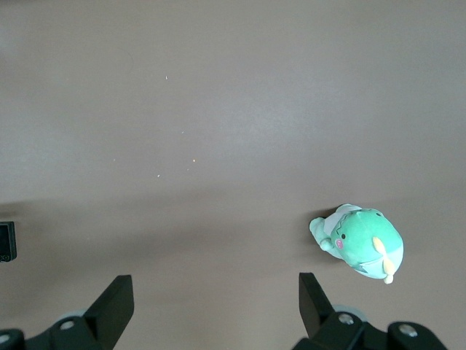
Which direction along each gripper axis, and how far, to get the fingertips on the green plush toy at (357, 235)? 20.3 cm to the right, 6.2 cm down and 26.3 cm forward
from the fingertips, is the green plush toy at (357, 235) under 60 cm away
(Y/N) Y
